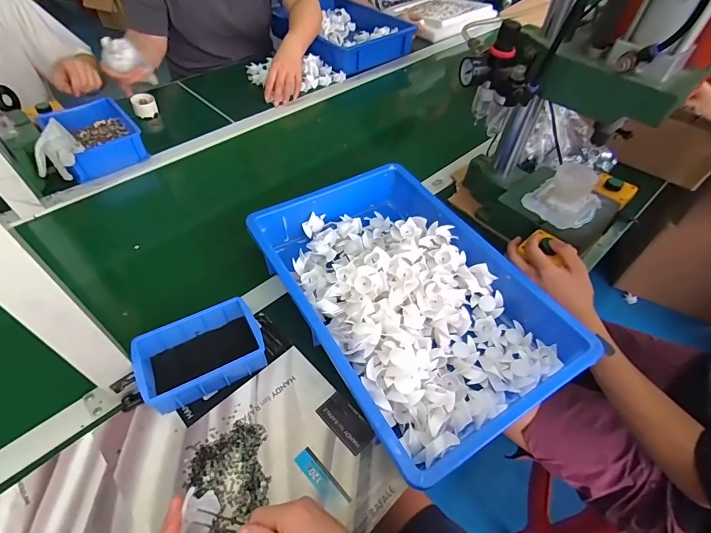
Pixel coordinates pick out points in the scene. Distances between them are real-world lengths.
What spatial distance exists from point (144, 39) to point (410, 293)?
3.444 ft

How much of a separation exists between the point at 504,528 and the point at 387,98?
145.3 centimetres

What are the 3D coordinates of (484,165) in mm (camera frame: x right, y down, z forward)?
(243, -191, 714)

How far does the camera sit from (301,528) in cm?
33.4

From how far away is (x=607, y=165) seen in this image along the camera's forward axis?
30.49 inches

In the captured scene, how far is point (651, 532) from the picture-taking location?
57.3cm

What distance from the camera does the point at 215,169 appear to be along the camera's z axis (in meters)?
1.063

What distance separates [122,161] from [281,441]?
2.147 ft

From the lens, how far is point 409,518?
56.0 cm

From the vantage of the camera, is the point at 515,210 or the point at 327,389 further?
the point at 515,210

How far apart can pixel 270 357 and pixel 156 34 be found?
103.5 centimetres

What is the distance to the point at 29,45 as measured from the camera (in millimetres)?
891

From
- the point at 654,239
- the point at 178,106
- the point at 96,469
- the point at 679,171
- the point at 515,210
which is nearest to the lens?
the point at 96,469

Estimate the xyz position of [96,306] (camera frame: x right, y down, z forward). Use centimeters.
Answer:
(-59.8, 9.2, 87.3)

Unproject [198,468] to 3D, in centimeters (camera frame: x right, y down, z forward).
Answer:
(-17.8, 22.9, 42.8)

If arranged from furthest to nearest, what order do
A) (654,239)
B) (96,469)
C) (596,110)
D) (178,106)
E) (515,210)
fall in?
(654,239) → (178,106) → (515,210) → (596,110) → (96,469)

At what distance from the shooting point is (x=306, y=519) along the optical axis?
338 mm

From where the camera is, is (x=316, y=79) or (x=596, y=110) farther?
(x=316, y=79)

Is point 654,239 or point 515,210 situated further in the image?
point 654,239

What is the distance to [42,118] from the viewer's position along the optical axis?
0.777 meters

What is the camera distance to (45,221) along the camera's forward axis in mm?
707

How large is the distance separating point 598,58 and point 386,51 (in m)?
0.722

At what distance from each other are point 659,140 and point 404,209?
571 millimetres
